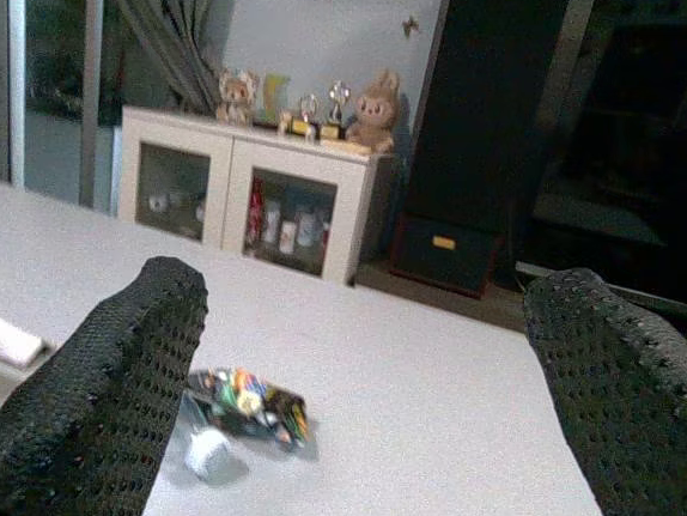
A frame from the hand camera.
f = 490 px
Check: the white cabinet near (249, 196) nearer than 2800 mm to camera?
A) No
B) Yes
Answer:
B
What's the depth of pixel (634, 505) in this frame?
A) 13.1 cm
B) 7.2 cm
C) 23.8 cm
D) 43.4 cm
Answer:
B
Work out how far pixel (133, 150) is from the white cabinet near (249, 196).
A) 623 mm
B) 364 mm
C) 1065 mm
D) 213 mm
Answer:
B
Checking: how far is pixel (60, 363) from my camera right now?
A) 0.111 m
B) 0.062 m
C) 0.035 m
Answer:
B
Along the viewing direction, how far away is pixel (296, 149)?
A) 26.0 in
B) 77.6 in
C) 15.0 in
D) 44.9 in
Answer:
D
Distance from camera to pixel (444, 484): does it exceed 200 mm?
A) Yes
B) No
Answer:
A
